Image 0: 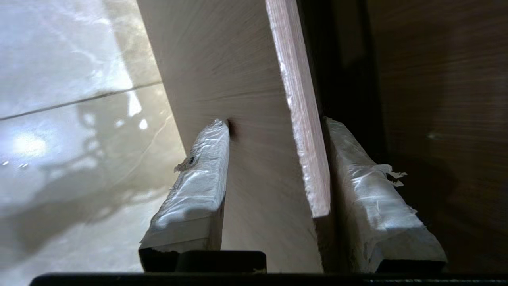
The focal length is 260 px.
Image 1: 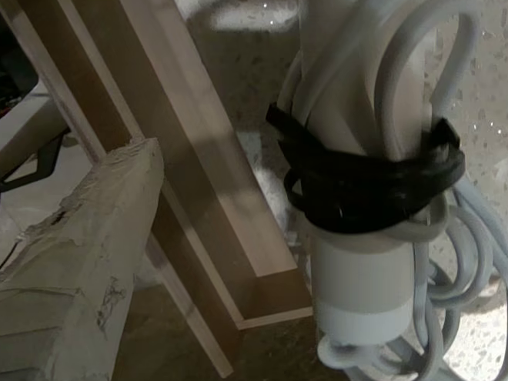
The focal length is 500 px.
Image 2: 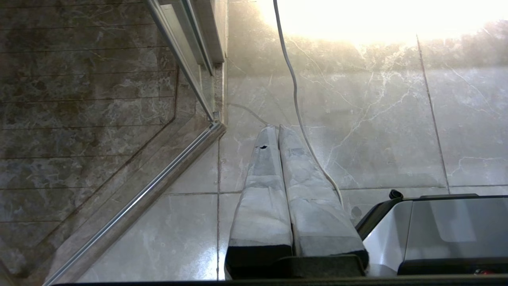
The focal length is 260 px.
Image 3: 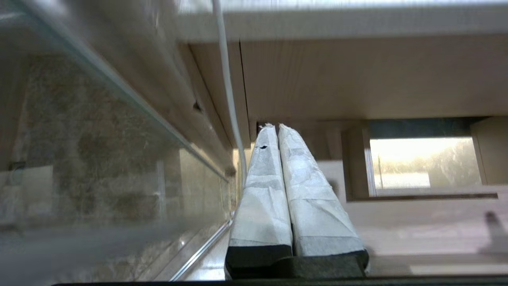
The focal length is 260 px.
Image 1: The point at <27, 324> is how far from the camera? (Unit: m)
0.076
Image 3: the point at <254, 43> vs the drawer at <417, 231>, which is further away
drawer at <417, 231>
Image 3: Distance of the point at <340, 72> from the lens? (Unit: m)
0.356
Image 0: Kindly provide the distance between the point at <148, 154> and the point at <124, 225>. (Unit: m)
0.129
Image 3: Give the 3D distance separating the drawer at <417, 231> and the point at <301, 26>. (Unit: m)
0.716
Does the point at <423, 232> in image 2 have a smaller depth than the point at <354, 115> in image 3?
Yes
